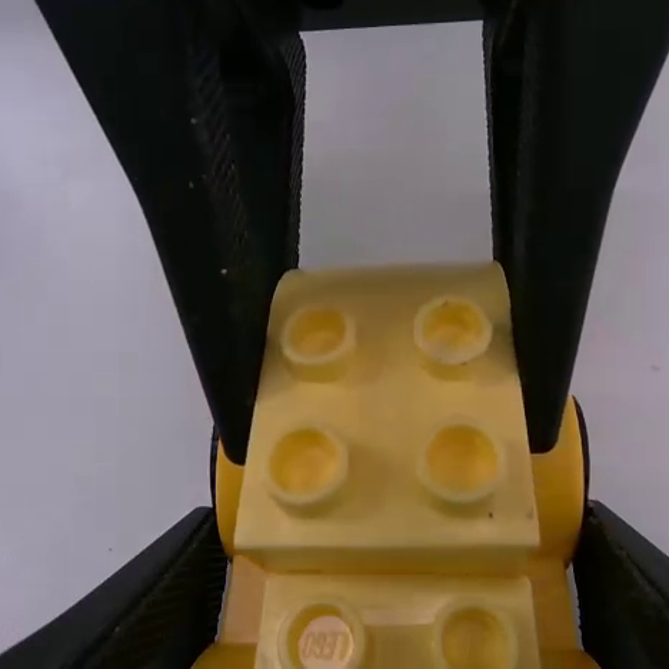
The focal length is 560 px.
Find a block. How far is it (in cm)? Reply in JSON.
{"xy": [388, 465], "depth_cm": 6.5}
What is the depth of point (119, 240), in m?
0.15
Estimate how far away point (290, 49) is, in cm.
9.5
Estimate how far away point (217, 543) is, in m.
0.09
